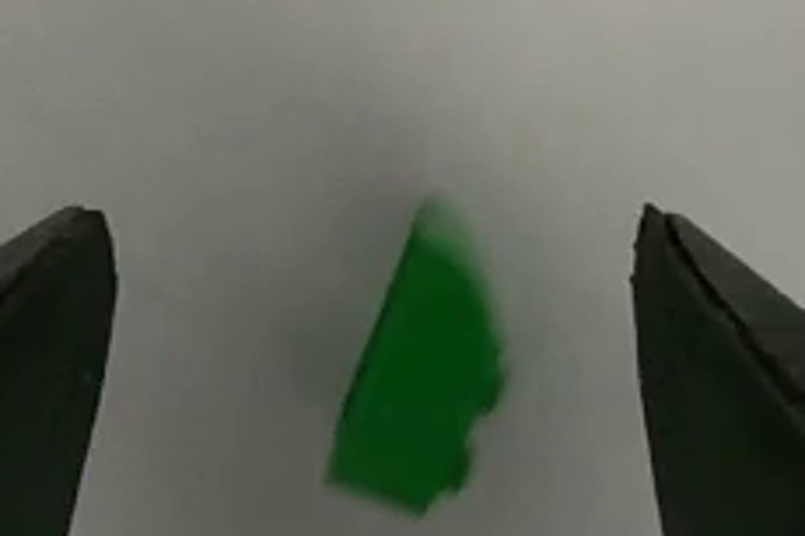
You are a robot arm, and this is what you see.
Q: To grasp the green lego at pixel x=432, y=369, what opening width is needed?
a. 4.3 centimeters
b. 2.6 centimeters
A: b
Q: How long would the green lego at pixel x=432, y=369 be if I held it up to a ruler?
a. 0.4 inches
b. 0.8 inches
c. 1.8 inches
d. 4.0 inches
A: c
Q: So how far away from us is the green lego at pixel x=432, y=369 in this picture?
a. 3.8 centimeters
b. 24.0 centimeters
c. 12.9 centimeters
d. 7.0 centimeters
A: b
